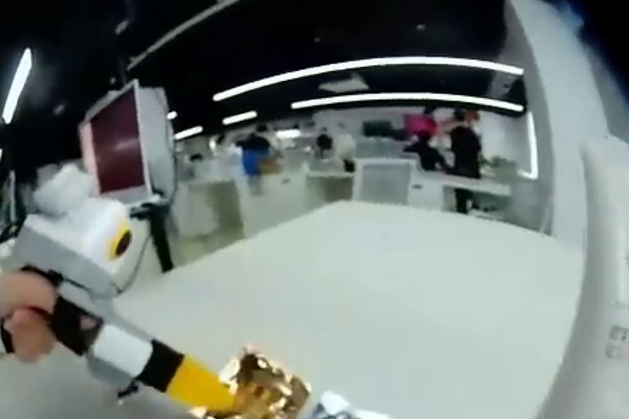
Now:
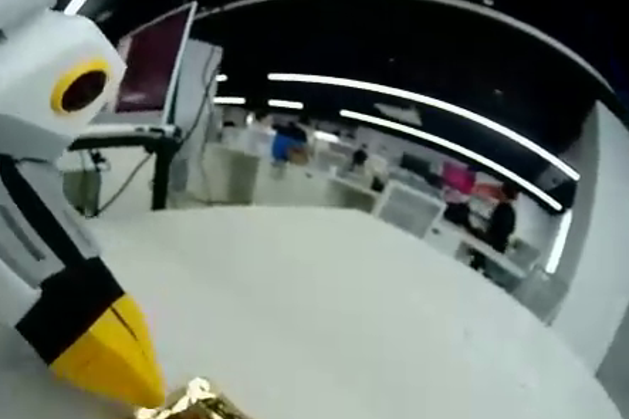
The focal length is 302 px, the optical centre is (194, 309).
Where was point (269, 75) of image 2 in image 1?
[214, 97]
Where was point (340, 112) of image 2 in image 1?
[291, 106]
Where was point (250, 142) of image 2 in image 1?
[222, 169]
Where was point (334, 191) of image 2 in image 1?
[312, 186]
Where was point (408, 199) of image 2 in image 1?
[381, 168]
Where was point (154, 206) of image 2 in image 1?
[164, 266]
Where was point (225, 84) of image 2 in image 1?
[178, 120]
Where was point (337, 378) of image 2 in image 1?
[338, 351]
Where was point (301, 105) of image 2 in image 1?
[254, 113]
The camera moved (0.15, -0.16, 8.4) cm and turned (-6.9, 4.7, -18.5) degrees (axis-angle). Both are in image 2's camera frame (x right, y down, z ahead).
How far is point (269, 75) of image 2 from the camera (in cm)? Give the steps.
Same point in image 1: (214, 97)
Lens distortion: too large to triangulate
Estimated depth ~ 343.0 cm
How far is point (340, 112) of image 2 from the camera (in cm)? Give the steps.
Same point in image 1: (291, 106)
Lens distortion: too large to triangulate
Estimated depth ~ 331.3 cm
